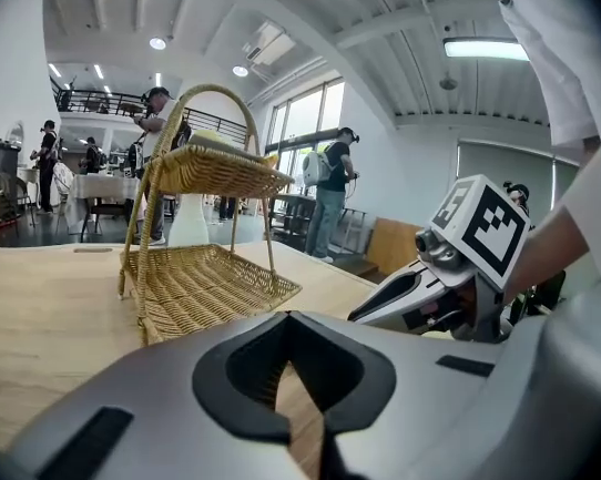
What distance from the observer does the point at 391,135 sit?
255.9 cm

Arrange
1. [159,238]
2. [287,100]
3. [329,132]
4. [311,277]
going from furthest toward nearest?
[287,100], [329,132], [159,238], [311,277]

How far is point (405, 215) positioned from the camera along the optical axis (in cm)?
254.9

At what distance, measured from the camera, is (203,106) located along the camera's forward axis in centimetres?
404.8

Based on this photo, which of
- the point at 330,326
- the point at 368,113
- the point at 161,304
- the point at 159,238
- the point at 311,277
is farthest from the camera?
the point at 368,113

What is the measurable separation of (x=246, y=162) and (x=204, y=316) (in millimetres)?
204

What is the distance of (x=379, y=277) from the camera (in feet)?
7.888

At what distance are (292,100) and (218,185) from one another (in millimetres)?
6426

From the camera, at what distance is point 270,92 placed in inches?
170.48

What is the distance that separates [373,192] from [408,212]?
2.362 feet

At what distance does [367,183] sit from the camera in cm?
295.2

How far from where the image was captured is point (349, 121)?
3087mm

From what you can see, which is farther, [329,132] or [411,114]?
[329,132]

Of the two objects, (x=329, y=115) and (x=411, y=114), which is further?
(x=329, y=115)

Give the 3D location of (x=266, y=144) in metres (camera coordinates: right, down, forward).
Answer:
(-1.163, -3.414, 5.368)

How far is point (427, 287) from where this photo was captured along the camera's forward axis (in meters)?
0.128

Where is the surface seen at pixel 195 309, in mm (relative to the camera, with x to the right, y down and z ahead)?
(-147, 102, 202)

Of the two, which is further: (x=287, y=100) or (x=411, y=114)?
(x=287, y=100)

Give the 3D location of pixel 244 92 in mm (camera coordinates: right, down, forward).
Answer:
(-1826, -5091, 4372)

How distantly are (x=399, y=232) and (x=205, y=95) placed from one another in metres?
6.742

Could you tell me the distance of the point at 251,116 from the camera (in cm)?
22.9

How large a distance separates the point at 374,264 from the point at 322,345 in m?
2.852

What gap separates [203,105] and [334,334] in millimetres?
6766
